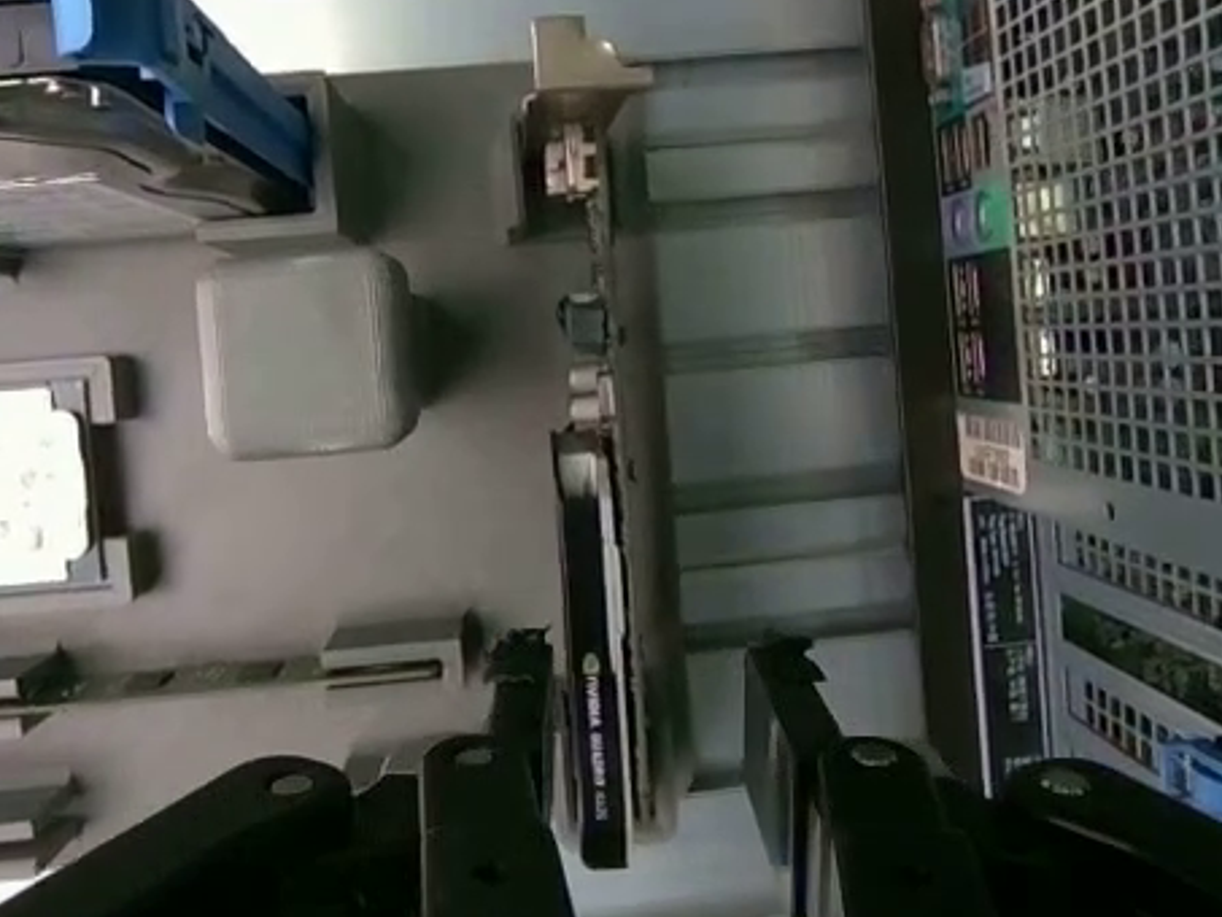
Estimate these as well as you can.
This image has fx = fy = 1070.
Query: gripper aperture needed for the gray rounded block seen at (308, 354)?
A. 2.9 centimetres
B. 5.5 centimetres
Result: A
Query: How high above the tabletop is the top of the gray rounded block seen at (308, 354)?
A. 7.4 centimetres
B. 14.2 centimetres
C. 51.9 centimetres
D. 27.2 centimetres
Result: B
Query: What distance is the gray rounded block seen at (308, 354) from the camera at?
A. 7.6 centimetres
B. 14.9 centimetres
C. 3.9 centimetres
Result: B
